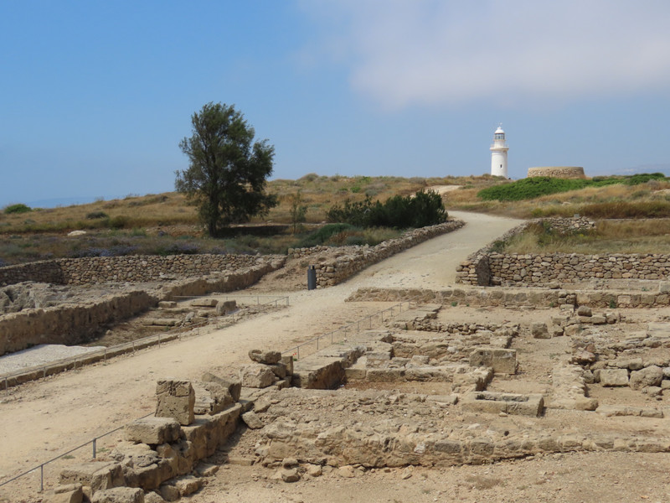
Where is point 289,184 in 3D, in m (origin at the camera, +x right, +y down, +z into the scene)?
(-5.31, -7.84, 79.31)

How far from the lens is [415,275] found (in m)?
21.3

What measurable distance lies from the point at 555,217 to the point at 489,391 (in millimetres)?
29545

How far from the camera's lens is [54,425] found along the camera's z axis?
8.39 meters

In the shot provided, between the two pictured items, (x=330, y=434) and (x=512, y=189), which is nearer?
(x=330, y=434)

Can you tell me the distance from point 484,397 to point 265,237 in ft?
92.6

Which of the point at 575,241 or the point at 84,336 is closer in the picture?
the point at 84,336

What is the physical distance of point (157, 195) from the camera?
2692 inches

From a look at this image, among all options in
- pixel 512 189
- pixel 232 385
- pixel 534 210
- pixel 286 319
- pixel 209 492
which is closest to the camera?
pixel 209 492

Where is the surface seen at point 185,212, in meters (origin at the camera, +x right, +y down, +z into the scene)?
(-11.43, -2.98, 52.12)

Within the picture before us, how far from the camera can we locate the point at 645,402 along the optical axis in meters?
9.38

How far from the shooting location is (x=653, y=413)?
8062 millimetres

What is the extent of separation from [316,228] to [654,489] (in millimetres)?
33021

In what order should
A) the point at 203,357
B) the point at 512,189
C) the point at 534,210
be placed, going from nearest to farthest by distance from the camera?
the point at 203,357, the point at 534,210, the point at 512,189

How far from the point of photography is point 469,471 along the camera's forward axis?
718 cm

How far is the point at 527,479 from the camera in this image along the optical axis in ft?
22.1

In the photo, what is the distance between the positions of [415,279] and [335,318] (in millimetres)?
5402

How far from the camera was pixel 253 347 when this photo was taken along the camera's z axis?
42.0 feet

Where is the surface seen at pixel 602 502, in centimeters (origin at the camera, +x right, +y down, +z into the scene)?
(238, 223, 606)

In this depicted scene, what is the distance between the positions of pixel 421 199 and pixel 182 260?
13.4 meters

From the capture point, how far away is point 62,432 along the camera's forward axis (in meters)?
8.09

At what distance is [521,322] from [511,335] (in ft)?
5.53

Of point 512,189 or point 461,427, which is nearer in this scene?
point 461,427
